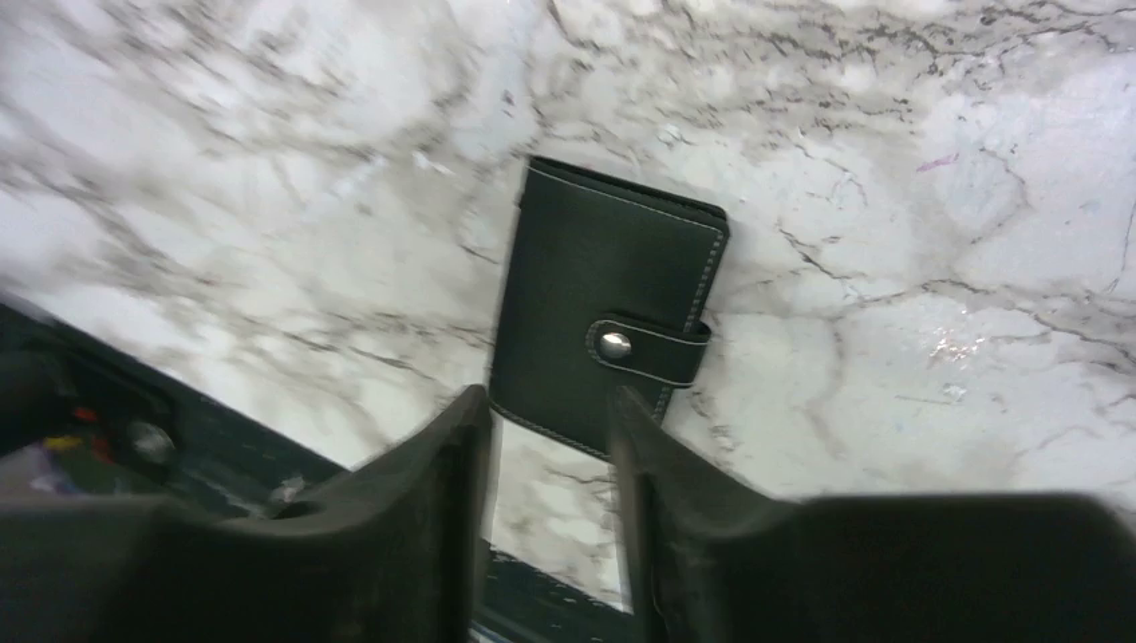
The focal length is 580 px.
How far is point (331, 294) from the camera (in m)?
0.277
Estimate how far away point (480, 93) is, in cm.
21.7
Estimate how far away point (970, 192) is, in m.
0.174
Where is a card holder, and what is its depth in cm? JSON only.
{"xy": [616, 241], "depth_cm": 20.1}
